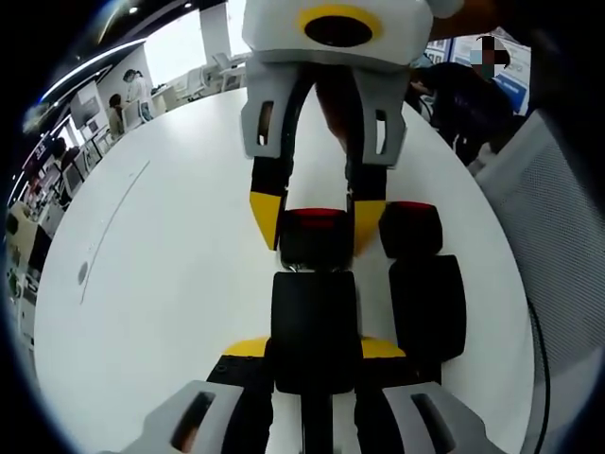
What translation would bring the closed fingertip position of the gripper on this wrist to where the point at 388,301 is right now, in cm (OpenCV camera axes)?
(5.5, -1.4, 2.5)

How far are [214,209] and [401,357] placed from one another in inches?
8.10

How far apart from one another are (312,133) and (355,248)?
0.209 metres

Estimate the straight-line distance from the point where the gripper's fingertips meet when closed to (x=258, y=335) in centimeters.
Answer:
4.5

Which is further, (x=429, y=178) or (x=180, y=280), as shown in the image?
(x=429, y=178)

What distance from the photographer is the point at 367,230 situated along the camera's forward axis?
141 mm

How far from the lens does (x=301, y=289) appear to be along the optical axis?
0.116 metres

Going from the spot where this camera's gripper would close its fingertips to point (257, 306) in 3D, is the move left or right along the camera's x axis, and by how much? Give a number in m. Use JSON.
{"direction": "left", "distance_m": 0.044}

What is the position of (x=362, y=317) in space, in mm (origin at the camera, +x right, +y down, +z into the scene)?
(36, 54, 135)

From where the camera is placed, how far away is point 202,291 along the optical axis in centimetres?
14.5

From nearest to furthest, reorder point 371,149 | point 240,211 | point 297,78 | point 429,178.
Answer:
point 297,78 → point 371,149 → point 240,211 → point 429,178

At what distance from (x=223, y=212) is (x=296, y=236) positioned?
9.4 cm

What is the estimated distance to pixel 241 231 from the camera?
0.579 ft

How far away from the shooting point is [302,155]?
0.237 m

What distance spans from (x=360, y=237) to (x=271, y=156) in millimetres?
85

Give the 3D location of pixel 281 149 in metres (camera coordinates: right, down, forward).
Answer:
(-0.019, -0.058, 0.115)

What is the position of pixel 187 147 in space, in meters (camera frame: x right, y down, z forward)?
(-0.225, -0.172, 0.283)

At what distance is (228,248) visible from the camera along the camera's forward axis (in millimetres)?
167

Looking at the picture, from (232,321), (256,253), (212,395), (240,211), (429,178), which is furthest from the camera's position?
(429,178)

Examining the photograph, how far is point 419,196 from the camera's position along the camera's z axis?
199mm

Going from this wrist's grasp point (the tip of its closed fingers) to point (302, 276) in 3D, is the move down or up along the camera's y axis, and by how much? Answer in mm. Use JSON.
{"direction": "up", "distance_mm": 38}

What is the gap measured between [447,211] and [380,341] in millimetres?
175

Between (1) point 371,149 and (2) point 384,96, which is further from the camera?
(1) point 371,149

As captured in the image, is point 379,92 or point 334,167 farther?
point 334,167

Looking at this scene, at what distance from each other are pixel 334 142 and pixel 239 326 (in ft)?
0.825

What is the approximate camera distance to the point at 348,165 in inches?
5.04

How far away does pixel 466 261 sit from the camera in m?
0.156
